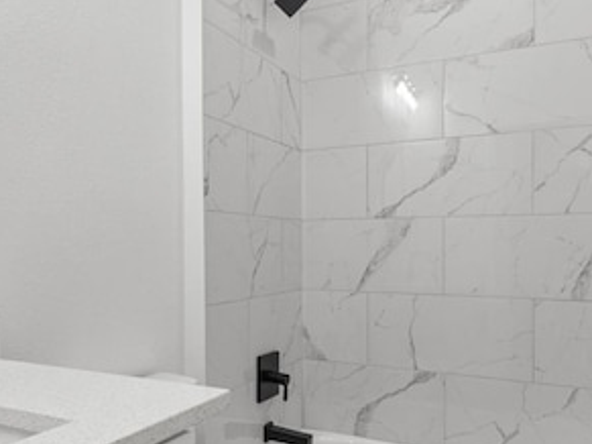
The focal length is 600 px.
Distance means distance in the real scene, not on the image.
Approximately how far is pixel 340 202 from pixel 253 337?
2.28 ft

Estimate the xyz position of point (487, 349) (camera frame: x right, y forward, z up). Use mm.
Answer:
(689, 2265, -469)

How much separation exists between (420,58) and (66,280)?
1.63 m

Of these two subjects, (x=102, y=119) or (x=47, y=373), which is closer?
(x=47, y=373)

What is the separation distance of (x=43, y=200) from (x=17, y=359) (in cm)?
35

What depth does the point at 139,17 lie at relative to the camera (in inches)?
65.9

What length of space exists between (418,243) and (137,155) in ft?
3.92

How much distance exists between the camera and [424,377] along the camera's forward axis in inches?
92.5

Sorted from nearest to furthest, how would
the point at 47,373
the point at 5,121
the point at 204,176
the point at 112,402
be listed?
the point at 112,402 → the point at 47,373 → the point at 5,121 → the point at 204,176

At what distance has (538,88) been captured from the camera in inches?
87.5

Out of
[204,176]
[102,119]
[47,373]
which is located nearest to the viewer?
[47,373]

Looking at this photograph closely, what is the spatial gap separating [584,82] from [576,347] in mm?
906

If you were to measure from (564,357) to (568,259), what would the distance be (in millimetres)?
339

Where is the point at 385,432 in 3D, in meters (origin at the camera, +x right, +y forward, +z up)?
(0.35, 2.40, -0.84)

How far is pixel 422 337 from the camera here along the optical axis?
2355 millimetres

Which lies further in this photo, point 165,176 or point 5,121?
point 165,176

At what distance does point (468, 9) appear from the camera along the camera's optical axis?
7.62 ft

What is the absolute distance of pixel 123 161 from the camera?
158 centimetres

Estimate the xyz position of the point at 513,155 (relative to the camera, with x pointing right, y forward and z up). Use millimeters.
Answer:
(768, 2246, 234)

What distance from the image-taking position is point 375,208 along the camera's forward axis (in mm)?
2432

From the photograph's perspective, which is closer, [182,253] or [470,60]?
[182,253]

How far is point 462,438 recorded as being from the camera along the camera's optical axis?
228 cm

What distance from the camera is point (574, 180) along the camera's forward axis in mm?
2173
